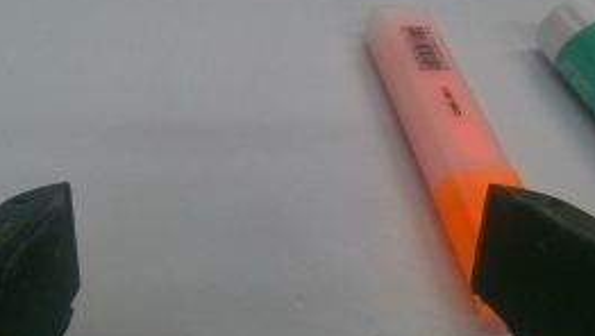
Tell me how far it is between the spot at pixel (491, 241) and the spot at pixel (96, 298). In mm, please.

approximately 92 mm

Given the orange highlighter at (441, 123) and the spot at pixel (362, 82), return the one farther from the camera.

the spot at pixel (362, 82)

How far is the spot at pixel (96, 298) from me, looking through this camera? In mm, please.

approximately 120 mm

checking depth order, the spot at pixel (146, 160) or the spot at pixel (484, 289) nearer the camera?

the spot at pixel (484, 289)

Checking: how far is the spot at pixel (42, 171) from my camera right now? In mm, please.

approximately 139 mm

